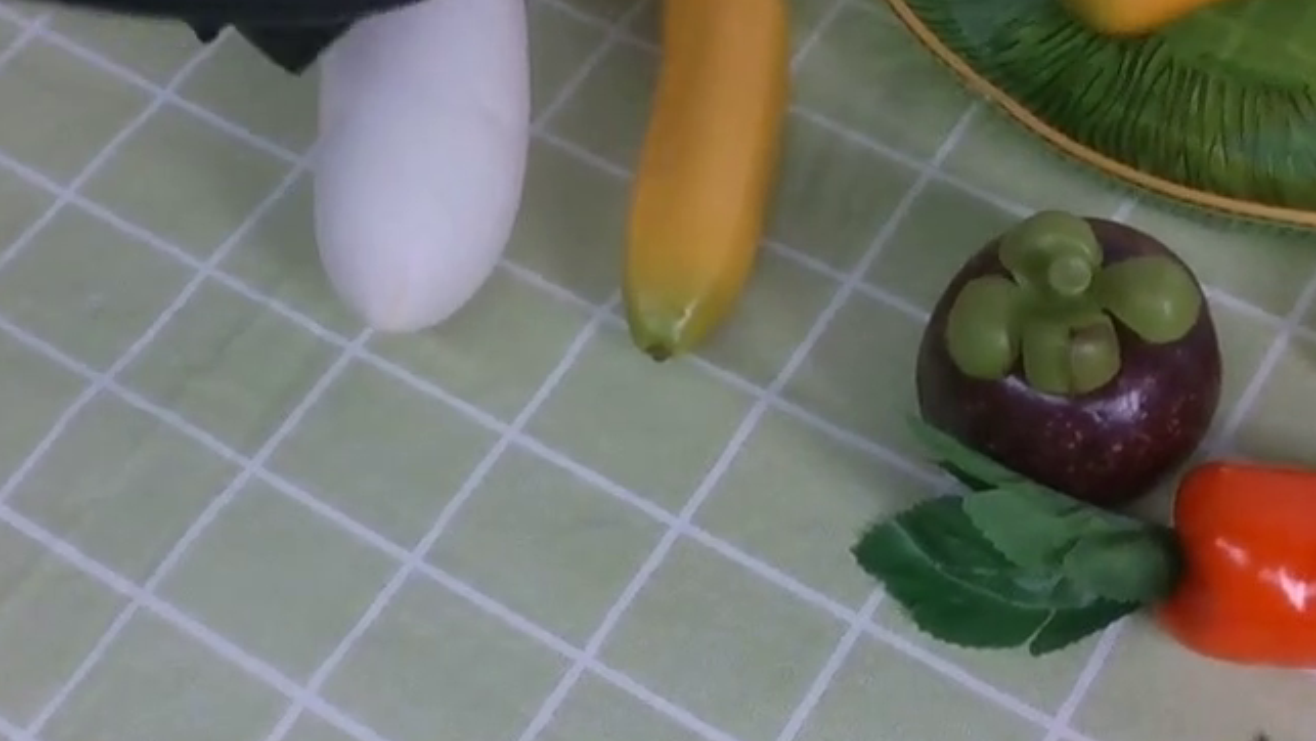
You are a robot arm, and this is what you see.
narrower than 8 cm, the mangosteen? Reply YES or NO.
YES

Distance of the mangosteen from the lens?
approx. 37.3 cm

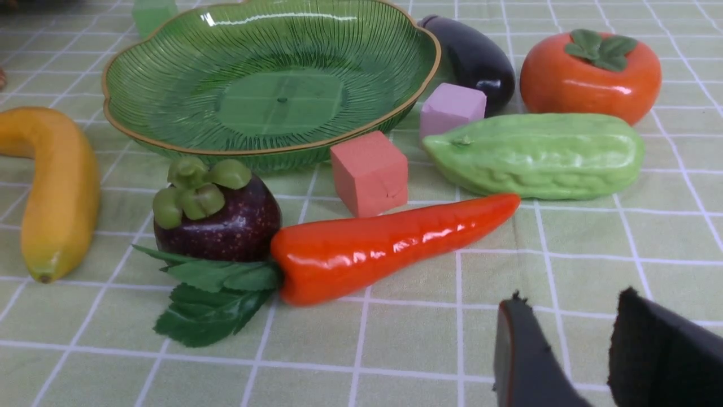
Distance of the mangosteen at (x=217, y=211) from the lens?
approx. 24.7 cm

